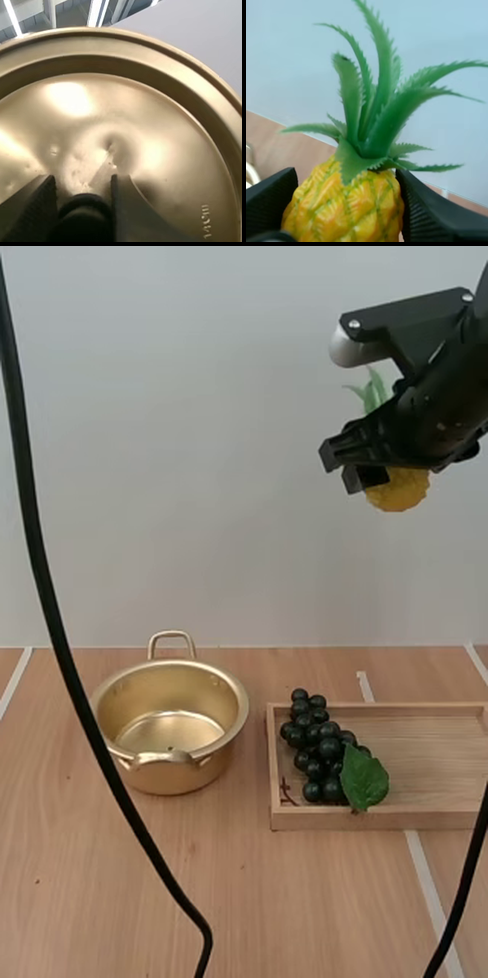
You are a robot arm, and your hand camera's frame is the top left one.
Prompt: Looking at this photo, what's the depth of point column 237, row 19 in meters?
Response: 0.48 metres.

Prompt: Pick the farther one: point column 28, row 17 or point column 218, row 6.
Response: Point column 28, row 17.

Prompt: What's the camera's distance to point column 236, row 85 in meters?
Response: 0.47 metres.

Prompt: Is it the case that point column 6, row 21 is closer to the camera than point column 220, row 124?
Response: No.

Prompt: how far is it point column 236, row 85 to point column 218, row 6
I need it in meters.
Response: 0.12 metres.

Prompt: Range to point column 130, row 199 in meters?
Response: 0.10 metres.

